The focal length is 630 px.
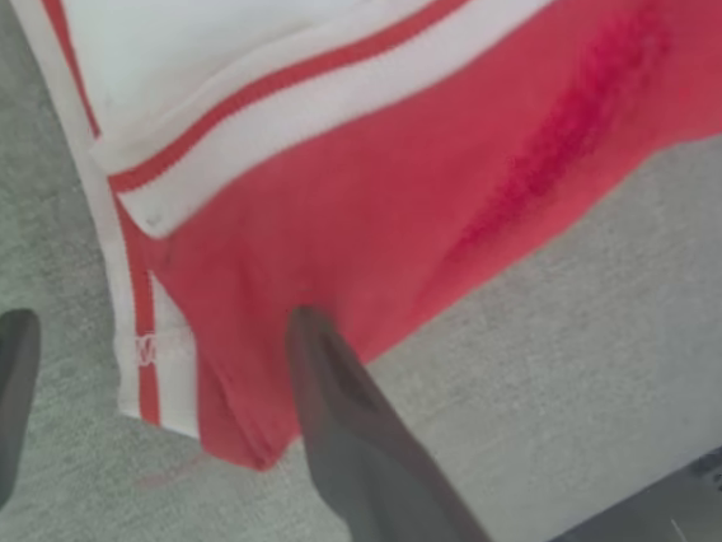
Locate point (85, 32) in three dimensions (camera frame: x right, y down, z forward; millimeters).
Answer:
(-44, -39, 94)

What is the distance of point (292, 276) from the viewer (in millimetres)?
119

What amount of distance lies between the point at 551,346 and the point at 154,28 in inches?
4.62

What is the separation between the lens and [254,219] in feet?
0.37

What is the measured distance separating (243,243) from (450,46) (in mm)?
50

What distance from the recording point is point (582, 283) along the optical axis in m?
0.16

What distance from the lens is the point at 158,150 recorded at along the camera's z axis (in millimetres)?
103

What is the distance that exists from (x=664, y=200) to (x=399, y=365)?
0.07 m

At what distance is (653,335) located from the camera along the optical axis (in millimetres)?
179

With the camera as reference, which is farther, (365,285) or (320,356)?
(365,285)

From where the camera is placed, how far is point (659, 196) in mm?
159

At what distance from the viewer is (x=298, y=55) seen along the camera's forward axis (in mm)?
107

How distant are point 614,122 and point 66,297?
112 mm

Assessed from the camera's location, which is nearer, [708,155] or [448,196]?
[448,196]

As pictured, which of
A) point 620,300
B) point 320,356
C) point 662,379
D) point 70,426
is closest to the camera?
point 320,356

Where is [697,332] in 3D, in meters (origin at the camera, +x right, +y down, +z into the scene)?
(0.084, 0.016, 0.185)

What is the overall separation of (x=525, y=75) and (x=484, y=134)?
13 millimetres

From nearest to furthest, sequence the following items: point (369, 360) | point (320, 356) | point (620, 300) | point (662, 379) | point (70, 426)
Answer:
point (320, 356)
point (70, 426)
point (369, 360)
point (620, 300)
point (662, 379)

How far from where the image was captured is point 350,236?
4.77 inches

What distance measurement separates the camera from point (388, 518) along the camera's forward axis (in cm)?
7.4

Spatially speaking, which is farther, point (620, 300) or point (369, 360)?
point (620, 300)

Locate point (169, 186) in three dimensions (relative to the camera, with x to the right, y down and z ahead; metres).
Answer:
(-0.033, -0.015, 0.105)

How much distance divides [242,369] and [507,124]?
68 millimetres
